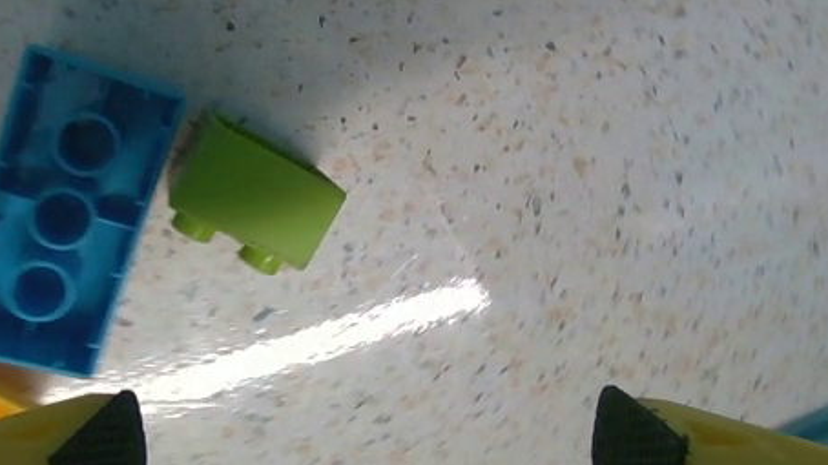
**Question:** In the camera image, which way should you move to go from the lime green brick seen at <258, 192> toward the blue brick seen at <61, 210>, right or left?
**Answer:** Left

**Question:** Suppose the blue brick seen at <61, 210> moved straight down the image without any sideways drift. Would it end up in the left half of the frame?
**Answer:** Yes

